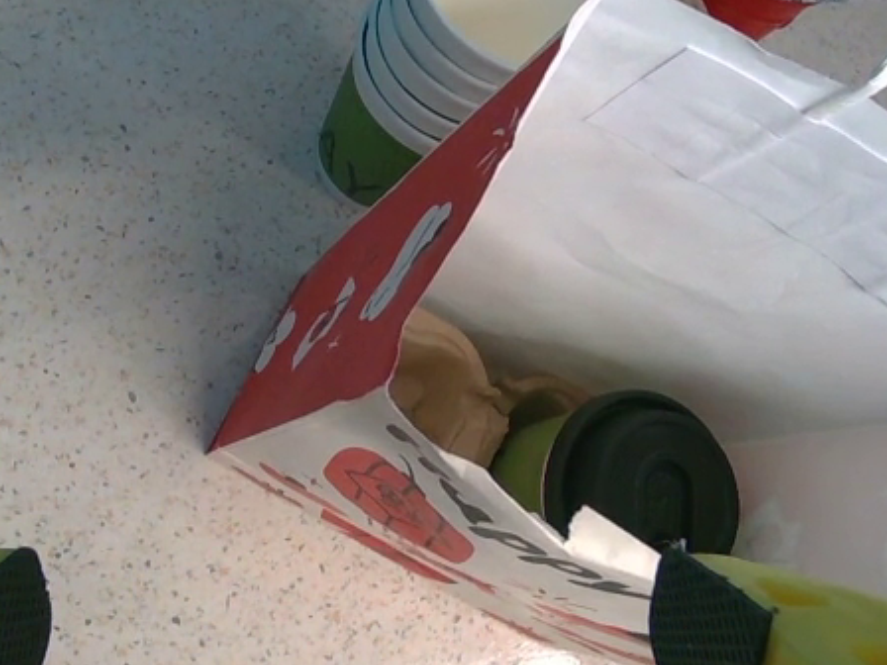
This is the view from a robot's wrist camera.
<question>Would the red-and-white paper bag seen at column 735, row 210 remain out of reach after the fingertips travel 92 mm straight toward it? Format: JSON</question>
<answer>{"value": true}</answer>
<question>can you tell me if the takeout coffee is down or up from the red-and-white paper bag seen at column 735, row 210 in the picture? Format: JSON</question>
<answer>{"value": "down"}</answer>
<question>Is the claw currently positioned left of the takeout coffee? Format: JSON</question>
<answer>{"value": true}</answer>
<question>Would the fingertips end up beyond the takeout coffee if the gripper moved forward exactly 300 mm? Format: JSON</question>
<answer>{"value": true}</answer>
